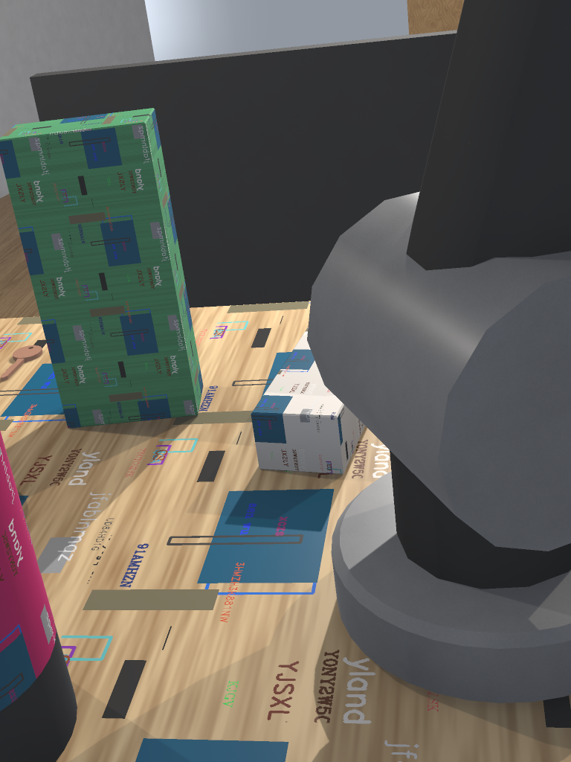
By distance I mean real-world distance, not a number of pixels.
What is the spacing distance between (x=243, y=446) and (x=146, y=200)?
153mm

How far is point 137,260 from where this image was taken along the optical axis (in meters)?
0.583

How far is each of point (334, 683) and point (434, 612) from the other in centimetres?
5.5

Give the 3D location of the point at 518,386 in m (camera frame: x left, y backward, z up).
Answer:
(-0.077, -0.329, -0.002)

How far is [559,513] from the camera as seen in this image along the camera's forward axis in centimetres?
35.8

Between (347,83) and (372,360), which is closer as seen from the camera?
(372,360)

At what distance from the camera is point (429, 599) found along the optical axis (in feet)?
1.287

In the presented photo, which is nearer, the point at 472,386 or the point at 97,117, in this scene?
the point at 472,386

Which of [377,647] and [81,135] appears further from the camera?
[81,135]

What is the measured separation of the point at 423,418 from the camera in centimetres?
33.6

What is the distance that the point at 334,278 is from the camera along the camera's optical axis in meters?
0.406

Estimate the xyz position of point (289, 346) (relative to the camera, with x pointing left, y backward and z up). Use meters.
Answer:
(-0.003, -0.707, 0.025)

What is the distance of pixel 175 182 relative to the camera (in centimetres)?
100.7

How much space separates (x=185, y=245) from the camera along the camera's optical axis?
3.400 ft

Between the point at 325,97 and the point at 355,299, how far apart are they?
1.996 feet

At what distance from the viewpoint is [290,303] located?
779 millimetres

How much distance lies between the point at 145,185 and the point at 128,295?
68 mm
